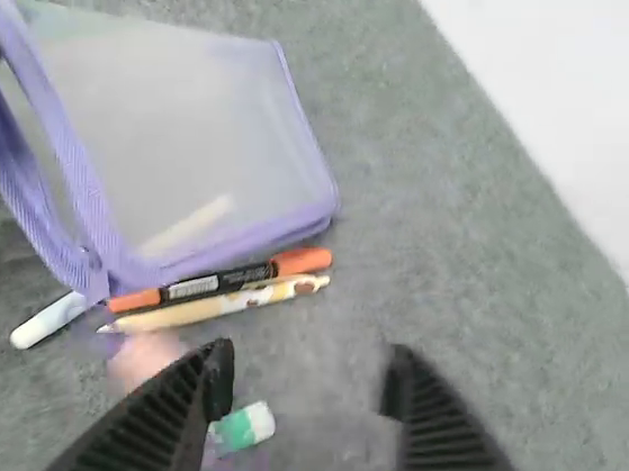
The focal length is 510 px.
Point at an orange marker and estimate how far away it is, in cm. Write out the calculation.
Position in the image: (307, 259)
Endpoints: (109, 308), (331, 254)
Size in the image = √((331 - 109)² + (308 - 254)²) = 228 px
Real size ≈ 14.2 cm
Distance = focal length × real size / size in the image = 510 × 14.2 / 228 = 31.8 cm
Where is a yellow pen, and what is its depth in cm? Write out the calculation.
Position in the image: (280, 289)
Endpoints: (104, 332), (327, 277)
Size in the image = √((327 - 104)² + (332 - 277)²) = 230 px
Real size ≈ 13.9 cm
Distance = focal length × real size / size in the image = 510 × 13.9 / 230 = 30.8 cm
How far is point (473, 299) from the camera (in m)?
0.387
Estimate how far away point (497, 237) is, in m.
0.419
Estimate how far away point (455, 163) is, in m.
0.428
